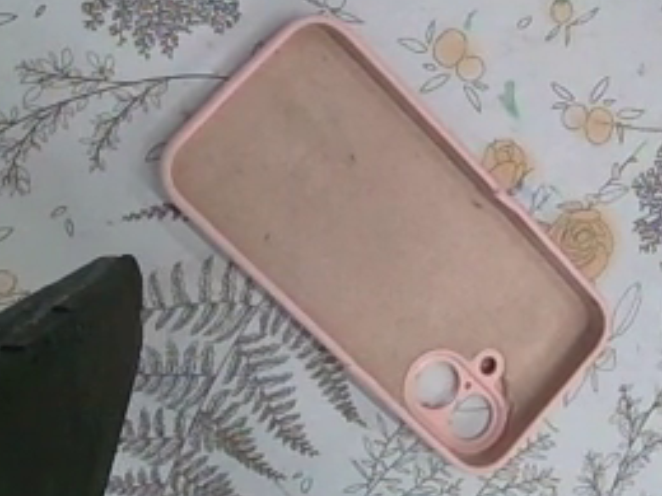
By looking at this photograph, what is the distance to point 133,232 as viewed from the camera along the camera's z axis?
306 mm

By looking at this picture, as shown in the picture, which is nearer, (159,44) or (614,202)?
(159,44)

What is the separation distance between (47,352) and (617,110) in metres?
0.267

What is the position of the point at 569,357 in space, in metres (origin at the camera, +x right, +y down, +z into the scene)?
(0.082, 0.037, 0.341)

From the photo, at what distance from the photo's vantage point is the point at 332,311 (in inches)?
12.61

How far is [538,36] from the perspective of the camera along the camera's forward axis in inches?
12.97

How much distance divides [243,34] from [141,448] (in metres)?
0.131

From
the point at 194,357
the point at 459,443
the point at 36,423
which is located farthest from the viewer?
the point at 459,443

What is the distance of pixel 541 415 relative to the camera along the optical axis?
333mm

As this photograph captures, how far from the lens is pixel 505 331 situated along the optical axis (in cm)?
33.5

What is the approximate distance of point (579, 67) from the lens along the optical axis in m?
0.334

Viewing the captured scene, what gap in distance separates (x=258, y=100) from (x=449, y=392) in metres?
0.116

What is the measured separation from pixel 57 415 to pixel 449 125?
226 mm

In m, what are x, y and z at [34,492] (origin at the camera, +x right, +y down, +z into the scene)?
(-0.032, 0.026, 0.113)

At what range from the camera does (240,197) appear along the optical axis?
0.310 metres

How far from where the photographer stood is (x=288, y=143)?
311mm

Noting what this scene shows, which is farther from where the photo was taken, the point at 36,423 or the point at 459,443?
the point at 459,443

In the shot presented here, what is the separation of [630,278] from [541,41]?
0.296ft

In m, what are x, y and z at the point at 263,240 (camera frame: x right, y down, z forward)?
(-0.021, -0.003, 0.313)

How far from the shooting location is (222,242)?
30.2 cm

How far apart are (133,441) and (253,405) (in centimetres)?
3.7

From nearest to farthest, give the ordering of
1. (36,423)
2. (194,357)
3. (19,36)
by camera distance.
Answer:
(36,423)
(19,36)
(194,357)
